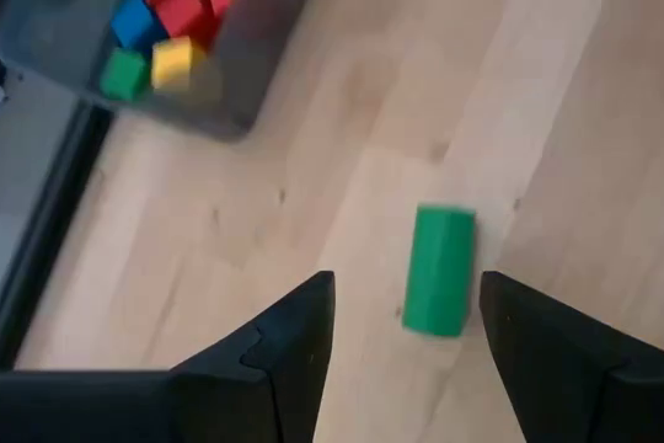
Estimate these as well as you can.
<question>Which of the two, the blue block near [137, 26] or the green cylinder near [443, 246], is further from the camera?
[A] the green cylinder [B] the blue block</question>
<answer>B</answer>
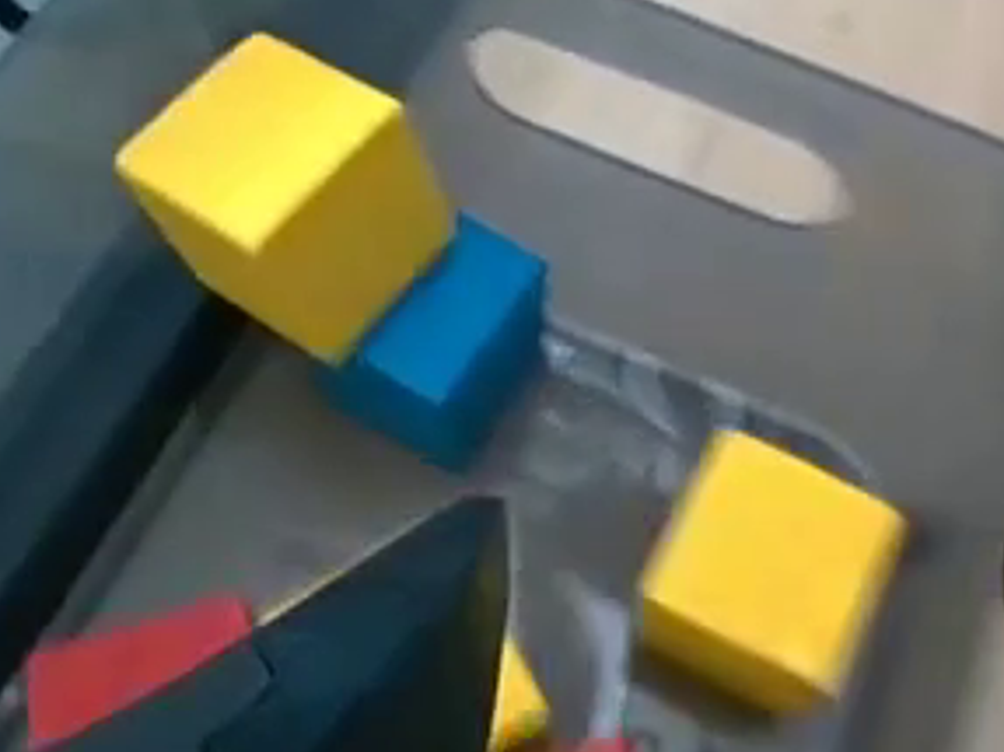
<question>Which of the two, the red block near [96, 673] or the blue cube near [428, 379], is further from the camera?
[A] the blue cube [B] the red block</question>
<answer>A</answer>
